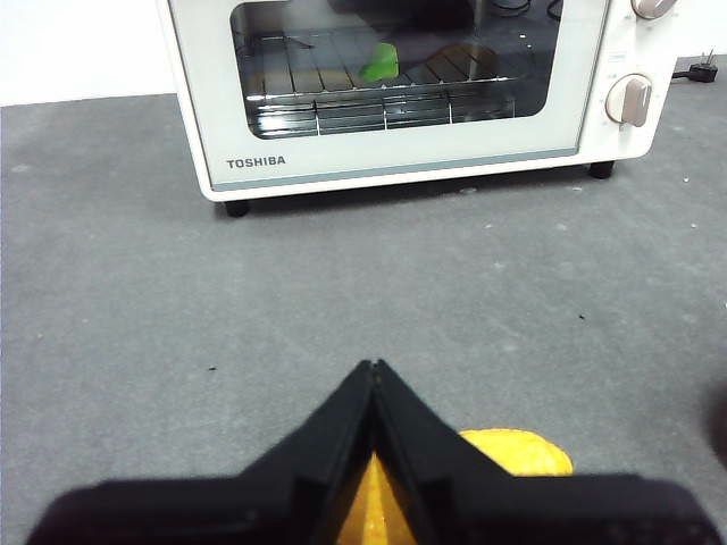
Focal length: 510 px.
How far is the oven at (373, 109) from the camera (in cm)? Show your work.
True span ≈ 36.0 cm
Edge pixels: (181, 109), (662, 109)
Apparent span = 662 − 181 = 481 px
Distance from the camera = focal length × true span / apparent span = 510 × 36.0 / 481 = 38.2 cm
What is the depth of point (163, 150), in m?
0.542
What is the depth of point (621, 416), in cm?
25.7
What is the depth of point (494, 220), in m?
0.410
